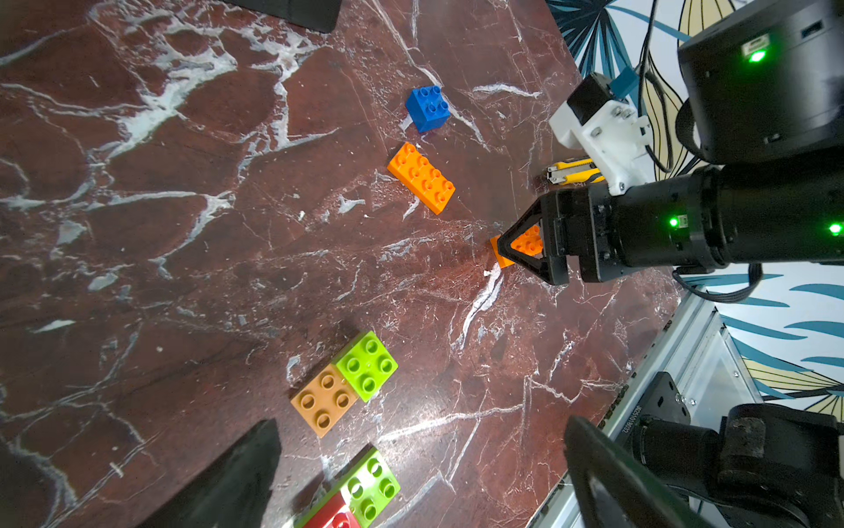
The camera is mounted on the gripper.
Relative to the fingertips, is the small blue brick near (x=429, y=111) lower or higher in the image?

Higher

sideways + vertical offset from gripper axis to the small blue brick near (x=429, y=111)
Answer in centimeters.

right: 0.9, then up: 8.2

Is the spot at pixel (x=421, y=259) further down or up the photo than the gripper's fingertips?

Up

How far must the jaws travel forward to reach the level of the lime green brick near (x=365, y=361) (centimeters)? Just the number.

8.8

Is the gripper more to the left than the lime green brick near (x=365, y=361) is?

No

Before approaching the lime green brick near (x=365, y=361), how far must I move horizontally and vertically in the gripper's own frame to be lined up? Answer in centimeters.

left: 3.8, then down: 5.8

